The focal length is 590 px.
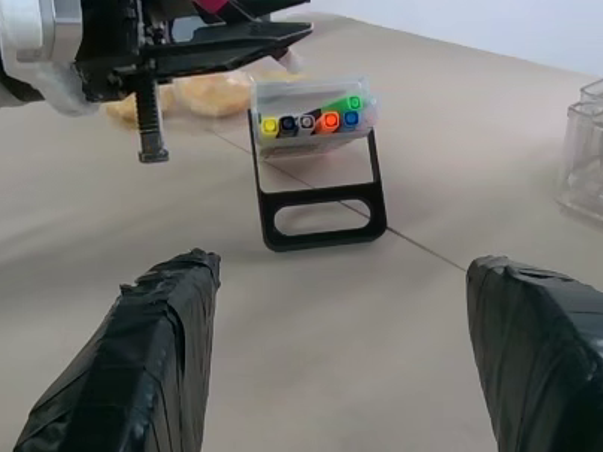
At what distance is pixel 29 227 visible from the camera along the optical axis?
379mm

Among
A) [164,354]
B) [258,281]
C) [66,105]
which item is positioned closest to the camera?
[164,354]

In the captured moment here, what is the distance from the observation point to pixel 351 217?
364mm

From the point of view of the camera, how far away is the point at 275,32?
26.7cm

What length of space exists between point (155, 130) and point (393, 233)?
0.516 feet

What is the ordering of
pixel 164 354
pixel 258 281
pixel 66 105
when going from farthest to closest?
pixel 258 281
pixel 66 105
pixel 164 354

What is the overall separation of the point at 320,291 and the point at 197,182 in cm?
15.0

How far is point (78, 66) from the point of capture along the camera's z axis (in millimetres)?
255

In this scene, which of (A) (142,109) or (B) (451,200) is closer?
(A) (142,109)

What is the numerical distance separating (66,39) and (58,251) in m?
0.175

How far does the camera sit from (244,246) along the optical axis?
1.165 feet

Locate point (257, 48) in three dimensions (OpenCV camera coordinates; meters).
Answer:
(-0.020, -0.081, 0.266)

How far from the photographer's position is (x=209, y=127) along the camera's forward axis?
1.677 feet

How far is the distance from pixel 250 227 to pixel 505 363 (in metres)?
0.298

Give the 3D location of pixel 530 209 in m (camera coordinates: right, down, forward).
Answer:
(0.146, -0.011, 0.380)

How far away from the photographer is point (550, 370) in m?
0.070

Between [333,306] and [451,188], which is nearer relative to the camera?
[333,306]

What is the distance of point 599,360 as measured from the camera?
64mm

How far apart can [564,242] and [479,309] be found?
282 mm

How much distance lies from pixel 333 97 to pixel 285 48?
7.5 cm

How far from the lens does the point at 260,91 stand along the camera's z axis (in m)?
0.359

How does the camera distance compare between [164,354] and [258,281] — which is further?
[258,281]

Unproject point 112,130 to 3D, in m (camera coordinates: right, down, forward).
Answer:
(-0.168, -0.085, 0.517)
